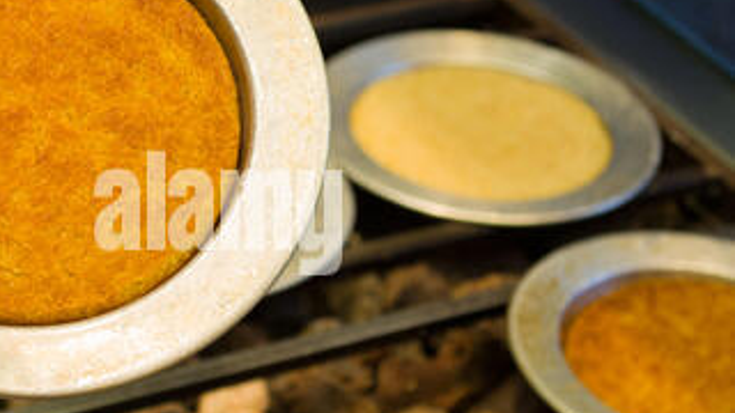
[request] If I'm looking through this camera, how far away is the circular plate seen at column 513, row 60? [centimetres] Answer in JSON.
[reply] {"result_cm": 101.1}
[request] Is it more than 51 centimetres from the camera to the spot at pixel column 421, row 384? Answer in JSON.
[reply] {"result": true}
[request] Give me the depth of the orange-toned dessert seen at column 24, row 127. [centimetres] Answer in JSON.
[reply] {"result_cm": 49.9}
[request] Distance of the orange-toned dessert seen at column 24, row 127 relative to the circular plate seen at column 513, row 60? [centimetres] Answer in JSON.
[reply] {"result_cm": 57.5}
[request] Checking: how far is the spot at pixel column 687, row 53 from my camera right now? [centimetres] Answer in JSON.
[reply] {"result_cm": 97.2}
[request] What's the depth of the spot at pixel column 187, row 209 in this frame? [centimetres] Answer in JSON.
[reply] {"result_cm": 50.7}
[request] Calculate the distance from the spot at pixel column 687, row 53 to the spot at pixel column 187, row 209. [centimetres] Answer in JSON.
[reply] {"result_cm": 56.2}
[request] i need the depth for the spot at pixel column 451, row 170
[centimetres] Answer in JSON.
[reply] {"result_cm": 91.3}
